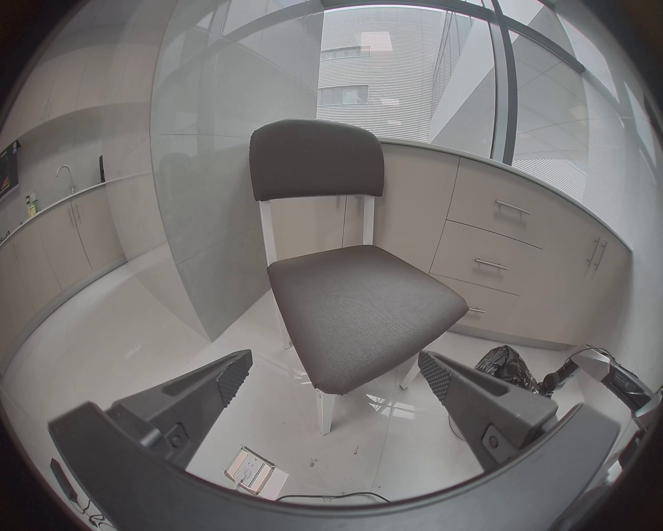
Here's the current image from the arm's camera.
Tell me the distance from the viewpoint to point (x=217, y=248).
63.0 cm

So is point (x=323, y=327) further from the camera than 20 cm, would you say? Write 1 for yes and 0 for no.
1

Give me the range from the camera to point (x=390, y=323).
28.4 cm

